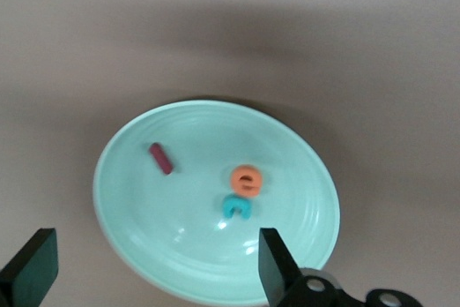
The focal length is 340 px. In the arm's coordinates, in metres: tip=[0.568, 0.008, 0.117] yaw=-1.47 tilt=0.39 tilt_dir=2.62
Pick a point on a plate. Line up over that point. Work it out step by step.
Plate: at (165, 221)
Spot straight below the gripper: (201, 129)
Offset right in the picture ≈ -0.032 m
Offset up in the picture ≈ -0.095 m
Picture right, in the arm's axes = (cos(yaw), sin(yaw)) = (cos(-1.47), sin(-1.47)) = (0.101, -0.995)
Picture up, in the arm's axes = (-sin(yaw), cos(yaw)) = (0.995, 0.101)
Move = offset right · picture right + offset up · picture up = -0.032 · (0.101, -0.995) + (-0.095) · (0.995, 0.101) = (-0.098, 0.022) m
Goal = tip + move = (0.568, 0.008) + (-0.098, 0.022) = (0.470, 0.030) m
Distance to move = √((-0.098)² + 0.022²) = 0.100 m
Lined up to begin with (within 0.02 m)? 0.100 ≥ 0.02, so no
